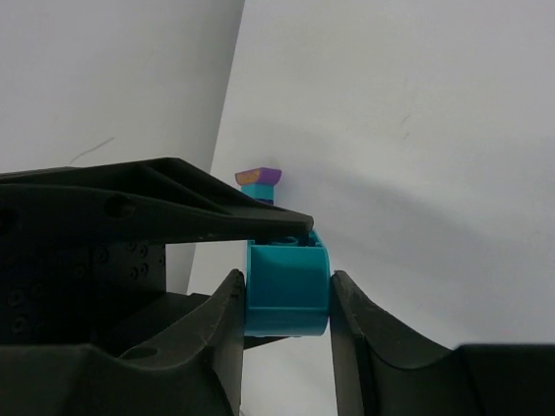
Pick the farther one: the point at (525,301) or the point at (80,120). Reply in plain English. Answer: The point at (80,120) is further away.
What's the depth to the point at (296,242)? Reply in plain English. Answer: Estimated at 16.6 centimetres.
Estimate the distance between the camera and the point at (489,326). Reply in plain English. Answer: 29.5 centimetres or so.
